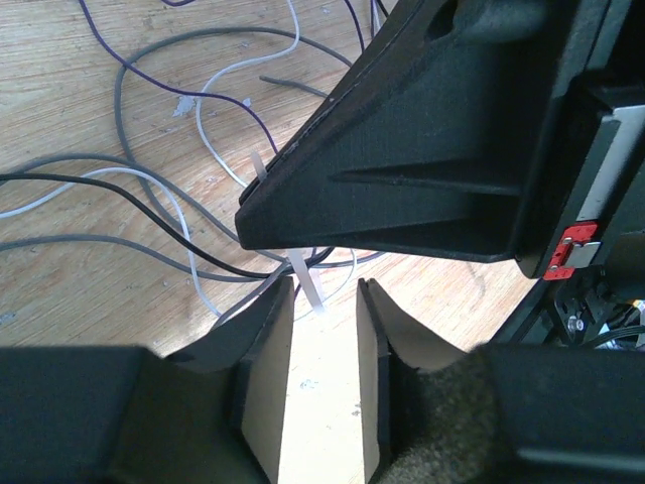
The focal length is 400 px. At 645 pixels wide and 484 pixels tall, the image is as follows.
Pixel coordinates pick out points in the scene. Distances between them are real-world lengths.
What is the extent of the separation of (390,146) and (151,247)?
139 mm

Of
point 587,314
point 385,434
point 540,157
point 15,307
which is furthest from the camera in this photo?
point 587,314

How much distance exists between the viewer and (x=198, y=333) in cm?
19.9

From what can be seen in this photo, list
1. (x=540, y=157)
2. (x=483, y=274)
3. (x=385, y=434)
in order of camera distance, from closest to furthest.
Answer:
1. (x=385, y=434)
2. (x=540, y=157)
3. (x=483, y=274)

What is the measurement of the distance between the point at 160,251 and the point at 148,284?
0.67 inches

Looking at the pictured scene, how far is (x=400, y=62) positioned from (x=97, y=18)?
0.576 feet

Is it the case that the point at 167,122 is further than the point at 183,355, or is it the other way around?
the point at 167,122

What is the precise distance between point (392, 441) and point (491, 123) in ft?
0.249

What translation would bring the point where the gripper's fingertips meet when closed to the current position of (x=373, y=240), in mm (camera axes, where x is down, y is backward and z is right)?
(-19, 33, 21)

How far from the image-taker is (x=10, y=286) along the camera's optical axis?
0.535 ft

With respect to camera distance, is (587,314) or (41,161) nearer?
(41,161)

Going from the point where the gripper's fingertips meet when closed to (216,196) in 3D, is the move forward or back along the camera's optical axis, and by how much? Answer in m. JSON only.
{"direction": "forward", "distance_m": 0.061}

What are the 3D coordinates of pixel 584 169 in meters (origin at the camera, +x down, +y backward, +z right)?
(-0.015, -0.082, 0.055)

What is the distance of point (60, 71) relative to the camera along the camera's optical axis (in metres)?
0.180

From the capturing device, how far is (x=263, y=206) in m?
0.116

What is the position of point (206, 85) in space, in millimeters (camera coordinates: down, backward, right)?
(-86, -213, -63)

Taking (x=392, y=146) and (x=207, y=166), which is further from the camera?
(x=207, y=166)

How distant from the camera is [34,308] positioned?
166mm

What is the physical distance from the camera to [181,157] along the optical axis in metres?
0.204

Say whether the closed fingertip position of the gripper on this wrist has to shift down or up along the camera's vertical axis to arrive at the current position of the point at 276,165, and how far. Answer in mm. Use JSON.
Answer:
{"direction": "up", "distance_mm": 41}

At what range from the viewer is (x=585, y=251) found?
0.318 ft

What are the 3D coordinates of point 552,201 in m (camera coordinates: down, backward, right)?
(-0.010, -0.092, 0.054)

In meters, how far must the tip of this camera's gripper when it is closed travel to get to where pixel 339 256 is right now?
0.098

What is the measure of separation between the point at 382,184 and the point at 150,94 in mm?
152

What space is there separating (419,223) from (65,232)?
0.508ft

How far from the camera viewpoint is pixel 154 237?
194mm

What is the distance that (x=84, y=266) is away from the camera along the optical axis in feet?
0.581
